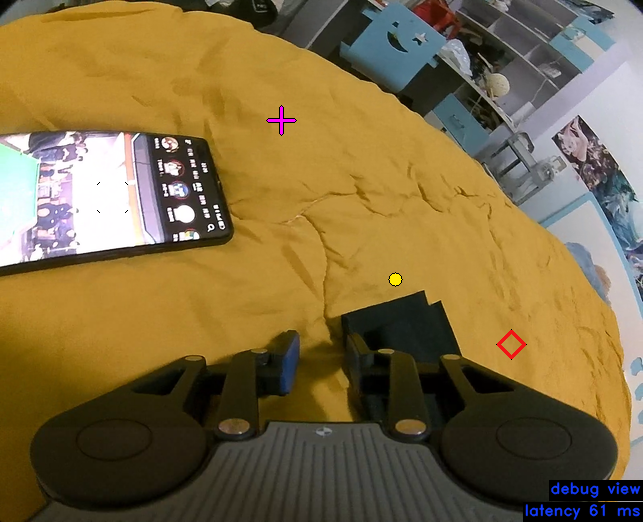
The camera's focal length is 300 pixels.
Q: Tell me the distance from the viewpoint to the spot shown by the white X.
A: 12.0 cm
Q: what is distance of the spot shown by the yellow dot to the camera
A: 26.5 cm
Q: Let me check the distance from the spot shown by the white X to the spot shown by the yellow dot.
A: 22.5 cm
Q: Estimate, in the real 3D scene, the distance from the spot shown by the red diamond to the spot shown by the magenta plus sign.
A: 41.0 cm
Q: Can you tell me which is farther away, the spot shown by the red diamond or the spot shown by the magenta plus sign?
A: the spot shown by the red diamond
